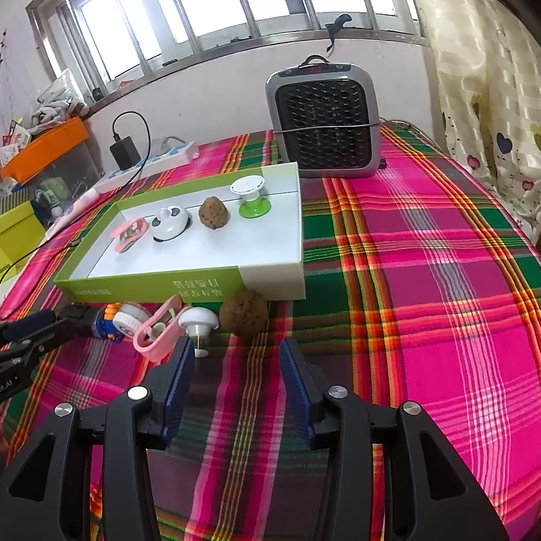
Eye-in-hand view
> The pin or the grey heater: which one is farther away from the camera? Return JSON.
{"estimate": "grey heater"}
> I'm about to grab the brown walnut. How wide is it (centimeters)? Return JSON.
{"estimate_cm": 2.9}
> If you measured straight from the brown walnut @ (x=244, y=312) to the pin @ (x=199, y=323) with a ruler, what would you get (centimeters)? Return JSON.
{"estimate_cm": 2.9}
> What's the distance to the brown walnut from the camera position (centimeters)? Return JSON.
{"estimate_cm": 14.4}
